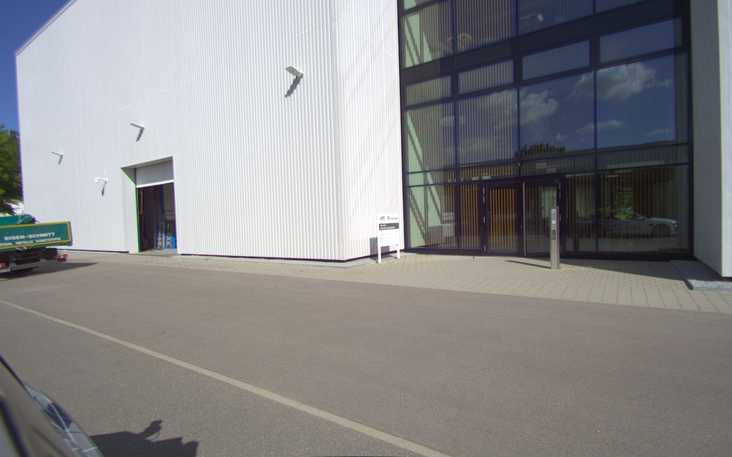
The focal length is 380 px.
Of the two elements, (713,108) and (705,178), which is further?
(705,178)

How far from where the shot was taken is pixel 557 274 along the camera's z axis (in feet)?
28.5

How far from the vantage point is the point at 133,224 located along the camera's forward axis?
66.0 feet

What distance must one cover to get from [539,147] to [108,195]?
69.4 feet

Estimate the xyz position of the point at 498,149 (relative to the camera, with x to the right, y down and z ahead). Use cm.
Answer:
(453, -248, 1246)

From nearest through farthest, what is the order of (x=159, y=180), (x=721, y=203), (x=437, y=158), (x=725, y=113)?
1. (x=725, y=113)
2. (x=721, y=203)
3. (x=437, y=158)
4. (x=159, y=180)

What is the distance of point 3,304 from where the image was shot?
8.33 m

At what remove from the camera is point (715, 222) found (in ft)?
25.4

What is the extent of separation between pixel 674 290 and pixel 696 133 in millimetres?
5667

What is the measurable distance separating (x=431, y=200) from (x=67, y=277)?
13.6m

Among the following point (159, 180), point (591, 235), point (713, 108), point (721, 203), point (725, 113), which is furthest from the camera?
point (159, 180)

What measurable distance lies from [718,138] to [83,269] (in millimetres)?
19065

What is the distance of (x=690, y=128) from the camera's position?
1030 centimetres

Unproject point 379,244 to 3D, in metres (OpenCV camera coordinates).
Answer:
(0.60, 0.50, 11.66)

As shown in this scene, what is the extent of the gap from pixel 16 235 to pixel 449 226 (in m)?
14.3

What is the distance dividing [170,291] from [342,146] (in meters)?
6.09

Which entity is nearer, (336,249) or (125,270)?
(336,249)

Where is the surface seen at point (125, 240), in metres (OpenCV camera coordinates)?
(-12.21, 0.66, 19.79)

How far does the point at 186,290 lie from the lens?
8.89 metres

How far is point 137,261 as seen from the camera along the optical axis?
629 inches

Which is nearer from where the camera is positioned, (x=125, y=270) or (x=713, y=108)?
(x=713, y=108)

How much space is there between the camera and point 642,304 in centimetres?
568

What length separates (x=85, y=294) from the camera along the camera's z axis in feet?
29.7
